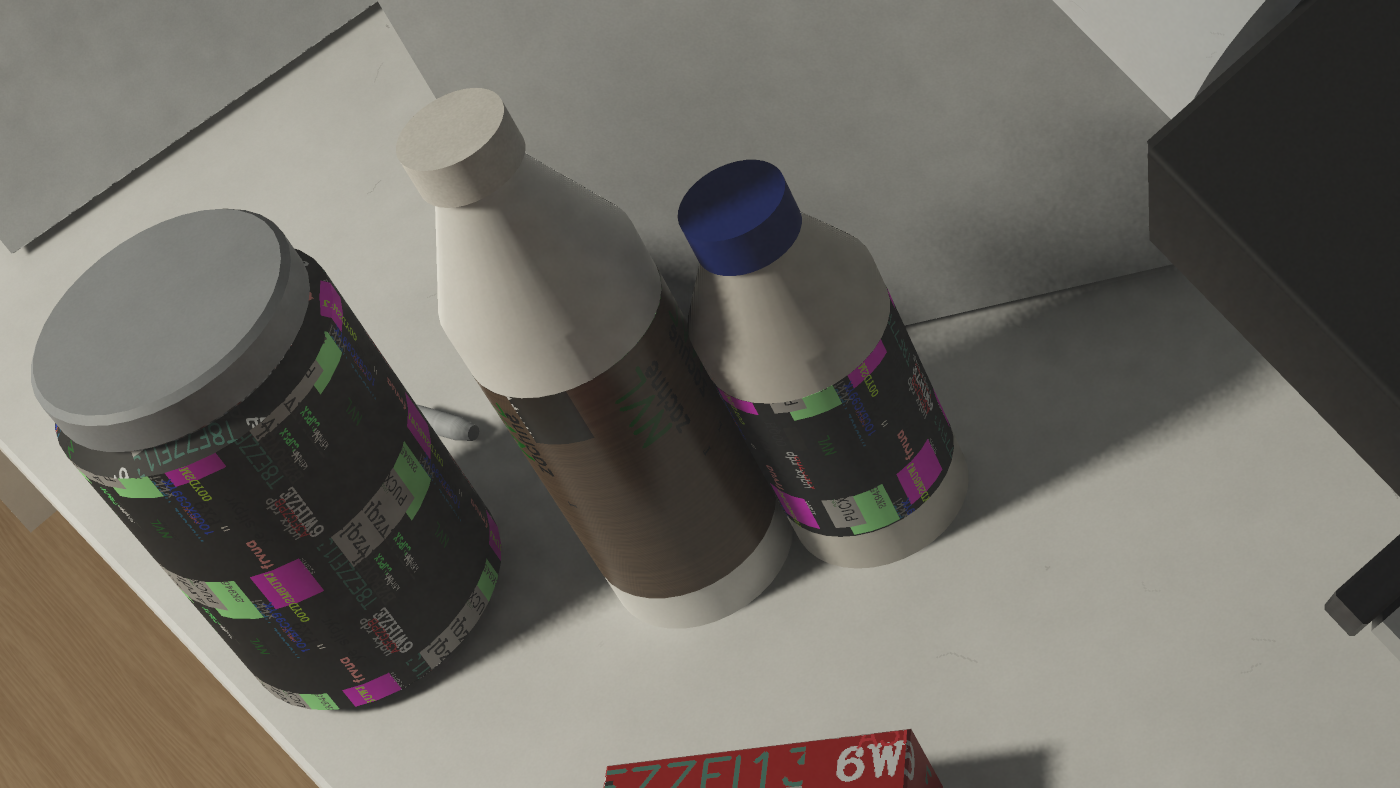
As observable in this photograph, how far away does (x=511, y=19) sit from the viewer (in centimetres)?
66.3

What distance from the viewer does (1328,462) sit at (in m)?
0.647

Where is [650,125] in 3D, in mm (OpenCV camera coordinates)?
(-14, -78, 688)

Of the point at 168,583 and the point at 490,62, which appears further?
the point at 168,583

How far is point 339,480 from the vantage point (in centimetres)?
66.5

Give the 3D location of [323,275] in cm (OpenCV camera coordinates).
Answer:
(-10.7, -3.4, 67.3)

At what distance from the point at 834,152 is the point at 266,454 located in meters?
0.185

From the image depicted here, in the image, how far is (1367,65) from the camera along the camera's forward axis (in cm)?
31.4

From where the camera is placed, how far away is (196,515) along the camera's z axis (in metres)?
0.654

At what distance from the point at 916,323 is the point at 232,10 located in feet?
1.170

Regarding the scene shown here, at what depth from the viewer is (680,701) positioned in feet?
2.221

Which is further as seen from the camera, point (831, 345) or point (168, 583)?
point (168, 583)

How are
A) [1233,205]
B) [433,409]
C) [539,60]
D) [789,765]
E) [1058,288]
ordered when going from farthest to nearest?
[433,409], [1058,288], [539,60], [789,765], [1233,205]

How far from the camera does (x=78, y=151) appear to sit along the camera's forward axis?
95.2 centimetres

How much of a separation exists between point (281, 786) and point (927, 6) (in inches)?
41.58

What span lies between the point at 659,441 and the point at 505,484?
13.3cm

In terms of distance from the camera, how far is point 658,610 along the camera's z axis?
0.691 m
